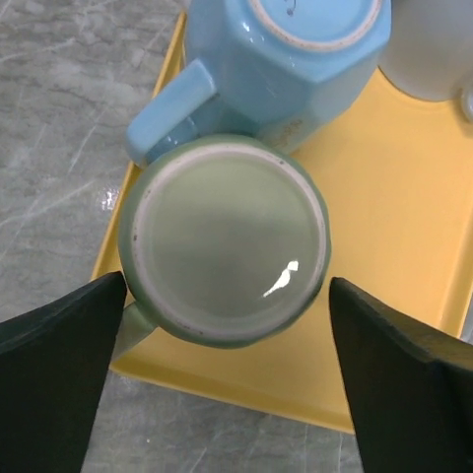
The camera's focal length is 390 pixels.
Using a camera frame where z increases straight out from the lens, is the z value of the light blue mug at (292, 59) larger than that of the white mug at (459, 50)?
No
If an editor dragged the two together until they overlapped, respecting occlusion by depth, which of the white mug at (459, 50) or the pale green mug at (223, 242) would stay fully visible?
The pale green mug
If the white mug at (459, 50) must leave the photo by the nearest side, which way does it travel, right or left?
Right
